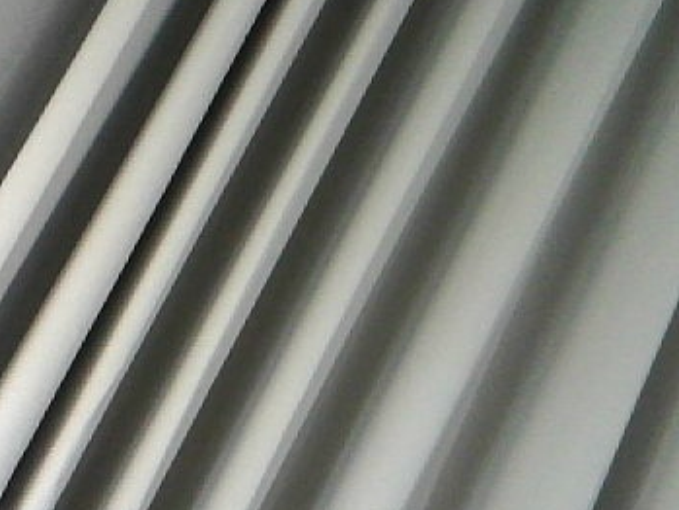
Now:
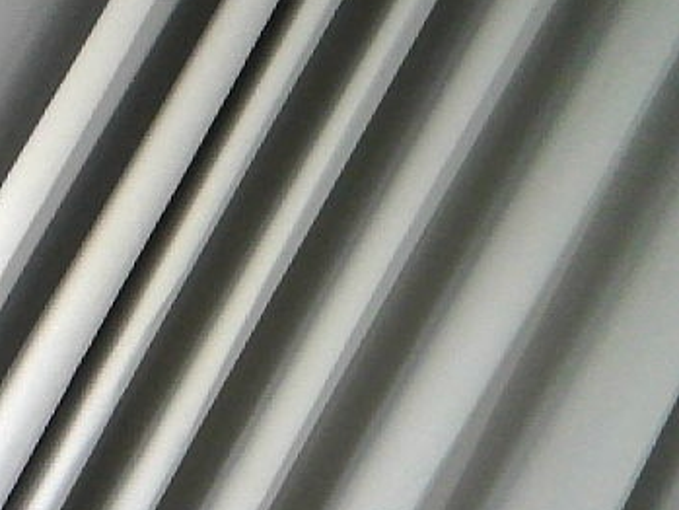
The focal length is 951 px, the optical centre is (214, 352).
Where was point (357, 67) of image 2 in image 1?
[287, 166]
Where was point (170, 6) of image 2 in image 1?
[107, 111]
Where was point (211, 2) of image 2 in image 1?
[146, 107]
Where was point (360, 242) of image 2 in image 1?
[297, 333]
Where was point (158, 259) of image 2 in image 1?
[99, 354]
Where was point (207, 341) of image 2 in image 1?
[148, 434]
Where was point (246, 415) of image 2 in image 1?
[189, 507]
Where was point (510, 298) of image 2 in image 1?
[443, 385]
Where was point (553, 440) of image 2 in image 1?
out of view
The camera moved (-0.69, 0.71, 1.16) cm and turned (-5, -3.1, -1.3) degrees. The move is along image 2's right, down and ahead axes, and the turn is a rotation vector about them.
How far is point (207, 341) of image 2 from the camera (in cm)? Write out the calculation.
Match in image 1: (148, 434)
Lens distortion: small
With the camera's turn undone = (148, 434) rotated by (5, 3.1, 1.3) degrees = (199, 350)
Parallax in y = 350 − 341 = 9 px, too small to triangulate
Depth ≈ 84.9 cm
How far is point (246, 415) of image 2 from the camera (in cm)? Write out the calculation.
Match in image 1: (189, 507)
Lens distortion: small
With the camera's turn undone = (189, 507) rotated by (5, 3.1, 1.3) degrees = (238, 423)
Parallax in x = 238 − 246 = -8 px, too small to triangulate
Depth ≈ 86.7 cm
